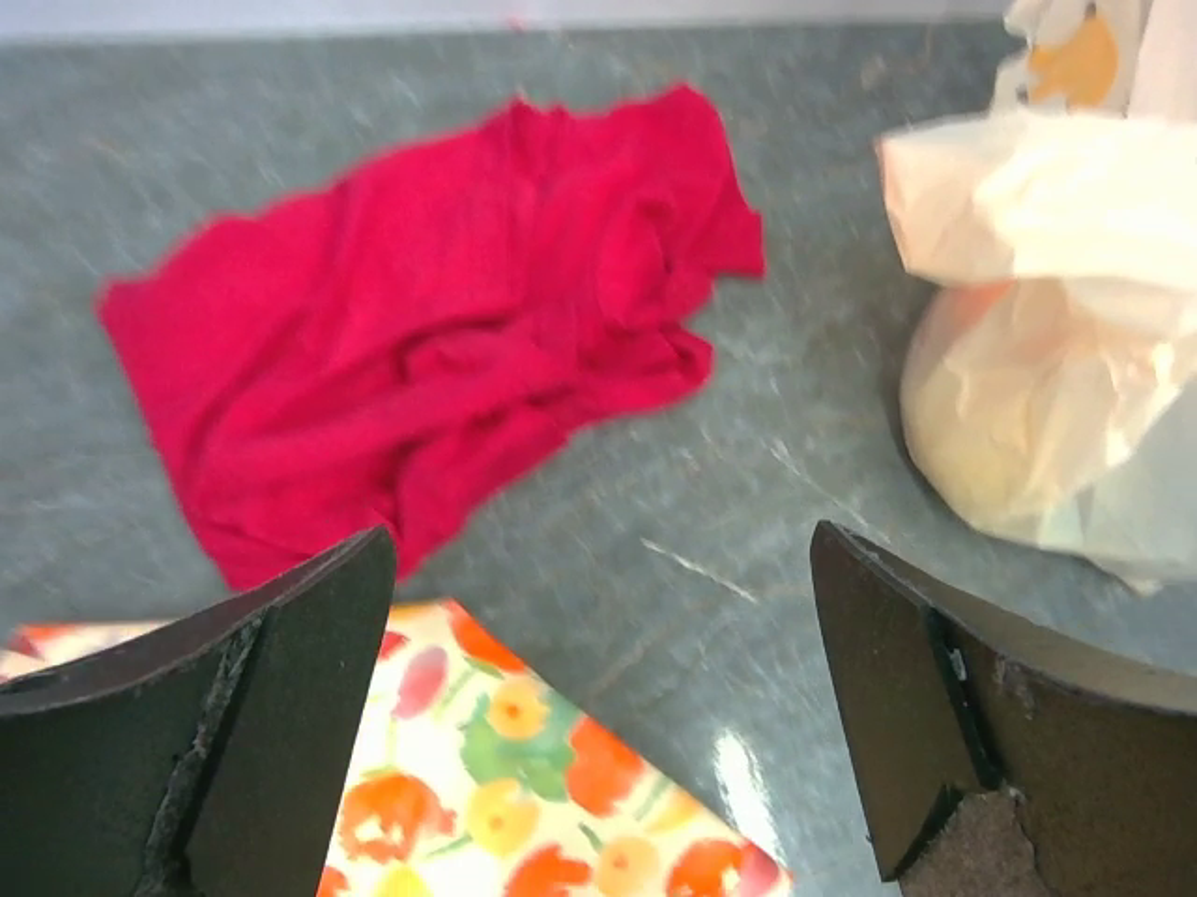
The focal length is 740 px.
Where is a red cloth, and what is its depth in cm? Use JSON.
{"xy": [363, 354], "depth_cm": 37.5}
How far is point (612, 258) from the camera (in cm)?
41.9
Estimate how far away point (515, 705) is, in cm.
31.3
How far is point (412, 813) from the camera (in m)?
0.298
